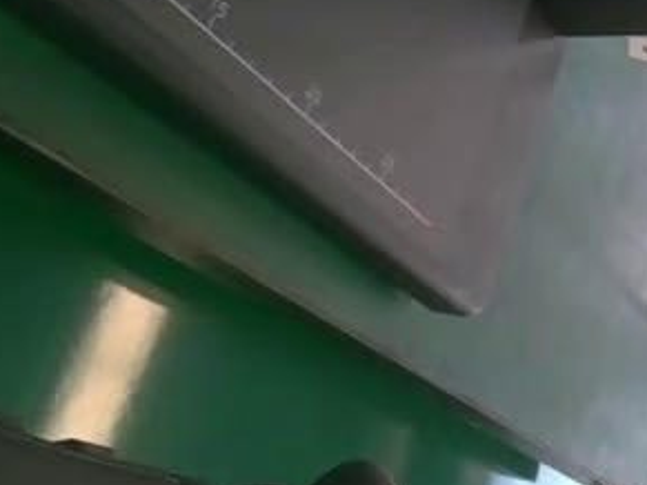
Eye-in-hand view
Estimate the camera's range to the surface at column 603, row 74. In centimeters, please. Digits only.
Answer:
55.4
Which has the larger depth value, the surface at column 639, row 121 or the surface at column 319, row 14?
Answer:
surface at column 639, row 121
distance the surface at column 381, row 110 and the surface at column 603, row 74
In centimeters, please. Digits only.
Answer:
23.6
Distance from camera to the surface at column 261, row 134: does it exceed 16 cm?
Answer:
Yes.
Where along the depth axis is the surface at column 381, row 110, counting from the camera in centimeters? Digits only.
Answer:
37.3
